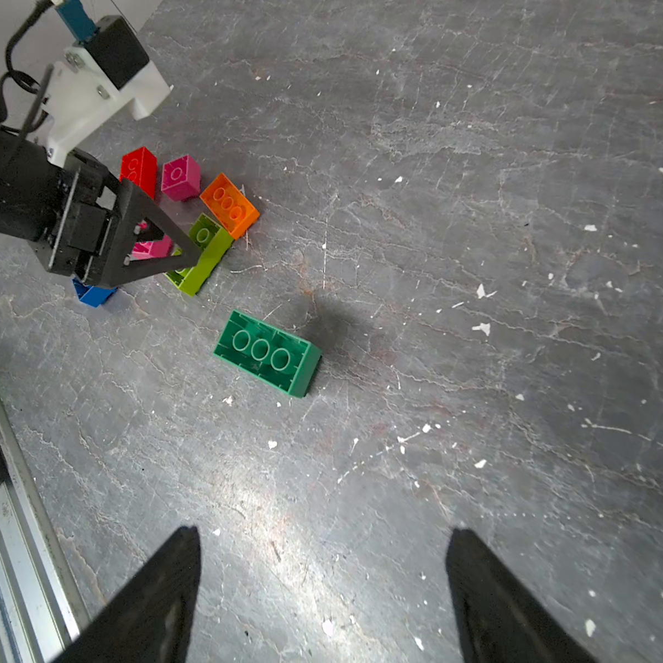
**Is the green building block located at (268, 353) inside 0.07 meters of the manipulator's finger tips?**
Nope.

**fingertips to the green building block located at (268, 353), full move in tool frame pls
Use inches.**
left by 1.7, down by 1.3, forward by 6.0

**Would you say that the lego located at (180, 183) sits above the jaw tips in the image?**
Yep.

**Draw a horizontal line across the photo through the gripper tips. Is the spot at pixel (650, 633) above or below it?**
Below.

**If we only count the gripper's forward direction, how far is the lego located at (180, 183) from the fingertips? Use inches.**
12.6

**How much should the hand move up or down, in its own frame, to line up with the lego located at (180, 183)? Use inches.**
up by 1.9

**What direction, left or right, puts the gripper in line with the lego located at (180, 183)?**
left

